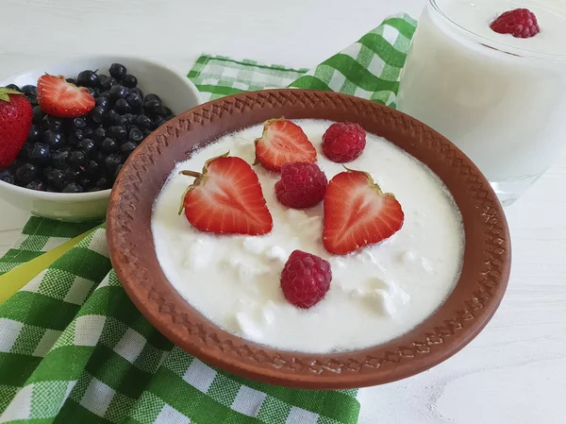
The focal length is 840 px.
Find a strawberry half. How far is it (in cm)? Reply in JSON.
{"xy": [226, 198], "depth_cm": 35.3}
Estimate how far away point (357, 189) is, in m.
0.35
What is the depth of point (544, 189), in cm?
46.7
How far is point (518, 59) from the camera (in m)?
0.39
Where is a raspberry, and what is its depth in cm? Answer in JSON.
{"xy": [306, 279], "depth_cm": 31.9}
